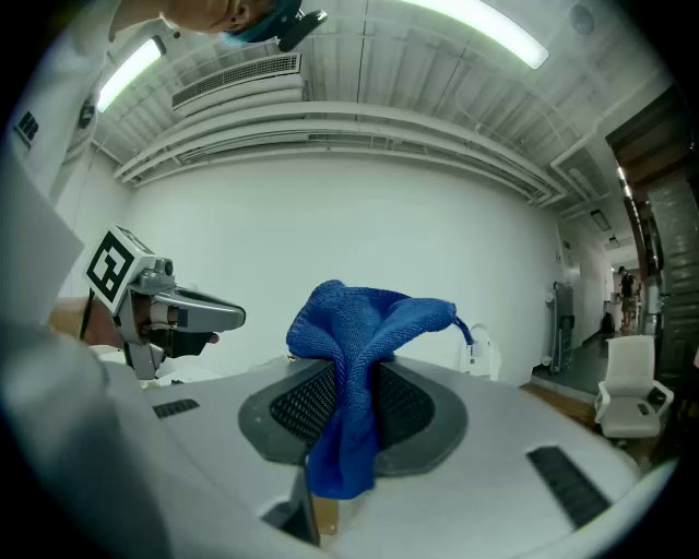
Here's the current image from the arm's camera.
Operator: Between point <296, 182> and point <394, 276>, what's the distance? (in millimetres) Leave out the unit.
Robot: 1260
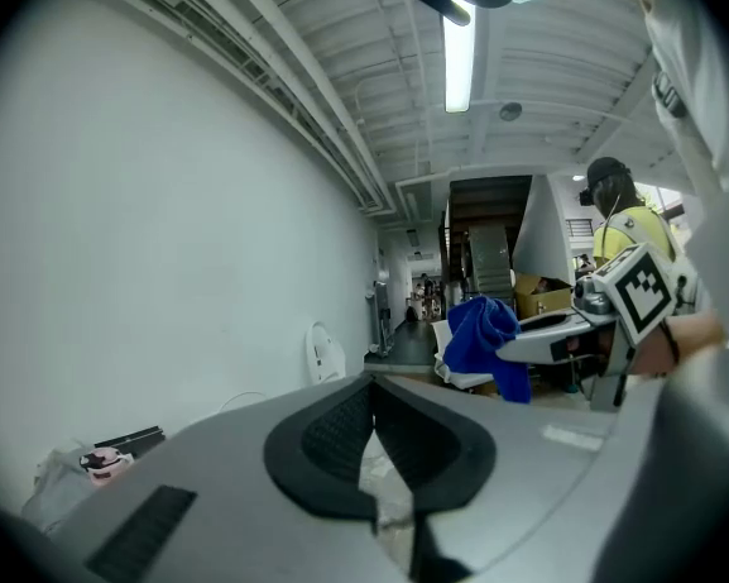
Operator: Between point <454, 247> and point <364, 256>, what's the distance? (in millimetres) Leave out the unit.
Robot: 1783
